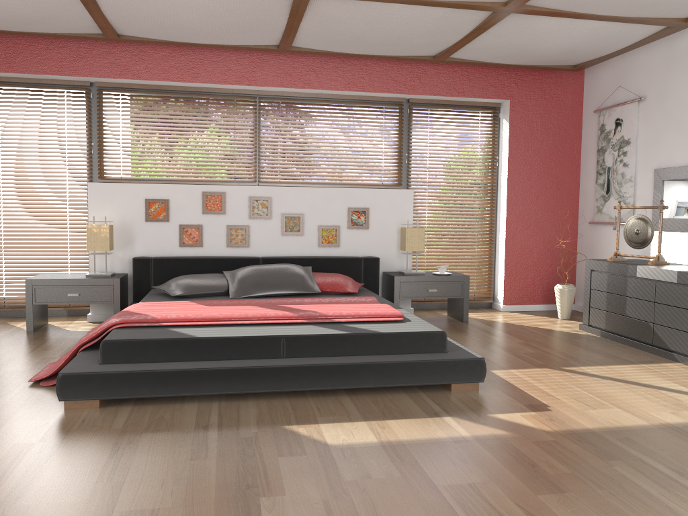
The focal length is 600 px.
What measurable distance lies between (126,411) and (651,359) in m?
3.37

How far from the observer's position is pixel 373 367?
3.13 m

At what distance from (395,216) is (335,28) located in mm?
1849

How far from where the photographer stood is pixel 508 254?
236 inches

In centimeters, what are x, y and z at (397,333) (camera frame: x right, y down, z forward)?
(30, 42, 331)

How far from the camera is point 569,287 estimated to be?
18.1 feet

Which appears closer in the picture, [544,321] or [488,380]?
[488,380]

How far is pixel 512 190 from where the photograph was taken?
19.5 ft

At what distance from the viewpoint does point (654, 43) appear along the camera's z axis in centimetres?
502

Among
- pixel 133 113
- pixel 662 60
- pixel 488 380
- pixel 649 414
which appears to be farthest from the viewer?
pixel 133 113

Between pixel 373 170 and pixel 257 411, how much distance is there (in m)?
3.41

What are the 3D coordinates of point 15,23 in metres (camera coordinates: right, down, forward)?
(-2.43, -1.73, 4.39)

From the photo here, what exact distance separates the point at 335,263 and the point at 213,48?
219 cm

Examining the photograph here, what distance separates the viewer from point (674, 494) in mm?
2081

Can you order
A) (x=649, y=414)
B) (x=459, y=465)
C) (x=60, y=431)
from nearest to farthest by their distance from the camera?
(x=459, y=465)
(x=60, y=431)
(x=649, y=414)

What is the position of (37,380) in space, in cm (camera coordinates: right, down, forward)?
(-173, 69, 336)

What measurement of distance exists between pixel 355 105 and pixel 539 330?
2.70 meters

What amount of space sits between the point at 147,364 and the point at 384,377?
4.00ft

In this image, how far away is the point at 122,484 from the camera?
6.88 feet

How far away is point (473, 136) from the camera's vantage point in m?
6.03

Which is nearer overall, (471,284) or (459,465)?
(459,465)

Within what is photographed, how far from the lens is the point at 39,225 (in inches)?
210

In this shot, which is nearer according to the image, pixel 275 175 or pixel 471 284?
pixel 275 175
